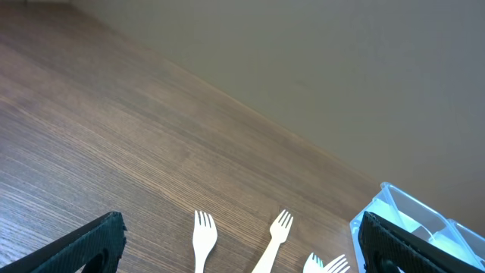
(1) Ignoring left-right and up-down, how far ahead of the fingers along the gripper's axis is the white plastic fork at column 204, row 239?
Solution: 12.0 cm
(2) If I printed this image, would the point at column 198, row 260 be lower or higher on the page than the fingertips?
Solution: lower
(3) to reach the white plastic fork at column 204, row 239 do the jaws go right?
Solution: no
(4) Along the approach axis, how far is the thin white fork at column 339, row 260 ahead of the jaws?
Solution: 15.8 cm
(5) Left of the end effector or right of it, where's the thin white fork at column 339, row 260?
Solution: right
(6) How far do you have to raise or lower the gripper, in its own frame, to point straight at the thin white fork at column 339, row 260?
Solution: 23.0 cm down
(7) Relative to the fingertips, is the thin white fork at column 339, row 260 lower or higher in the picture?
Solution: lower
